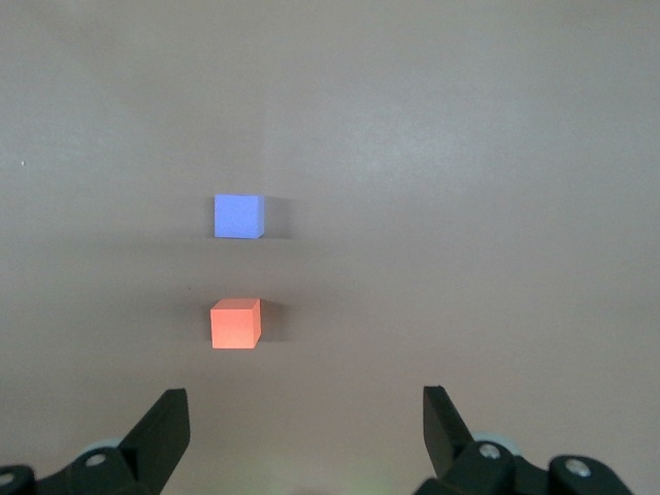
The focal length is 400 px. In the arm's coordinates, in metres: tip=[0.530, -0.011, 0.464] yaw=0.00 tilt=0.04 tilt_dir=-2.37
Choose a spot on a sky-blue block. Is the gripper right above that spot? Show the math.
Sky-blue block: at (239, 213)
Spot straight below the gripper: (331, 244)
Gap right in the image ≈ -0.126 m
Gap up in the image ≈ 0.053 m
Image right, in the arm's axes = (cos(yaw), sin(yaw)) = (cos(0.00), sin(0.00)) = (1.000, 0.000)
Image up, in the arm's axes = (-sin(yaw), cos(yaw)) = (0.000, 1.000)
Move = gap right × image right + gap up × image up = -0.126 × (1.000, 0.000) + 0.053 × (0.000, 1.000) = (-0.126, 0.053) m
New position = tip + move = (0.530, -0.011) + (-0.126, 0.053) = (0.404, 0.042) m
Length of the move = √((-0.126)² + 0.053²) = 0.137 m
Lined up (within 0.02 m)? 0.137 ≥ 0.02, so no
